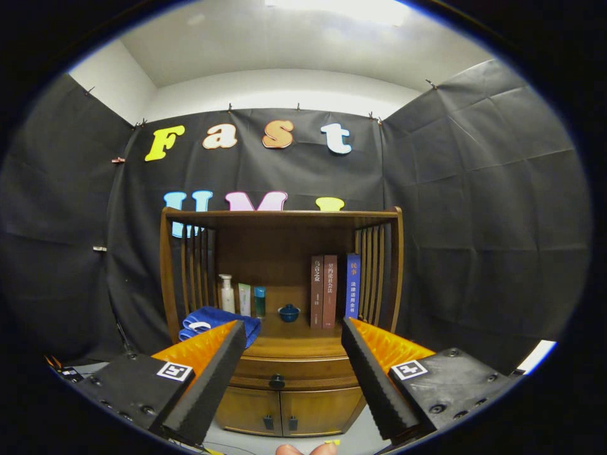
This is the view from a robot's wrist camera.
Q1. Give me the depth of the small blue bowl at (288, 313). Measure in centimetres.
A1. 61.3 cm.

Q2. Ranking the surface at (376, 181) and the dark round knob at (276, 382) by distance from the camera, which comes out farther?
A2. The surface at (376, 181).

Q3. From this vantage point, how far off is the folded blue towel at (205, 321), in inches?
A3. 17.4 in.

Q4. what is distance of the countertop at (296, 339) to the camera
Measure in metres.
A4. 0.500 m.

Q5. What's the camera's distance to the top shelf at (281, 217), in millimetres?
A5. 440 mm.

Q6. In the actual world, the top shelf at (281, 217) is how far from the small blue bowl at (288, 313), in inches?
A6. 15.1 in.

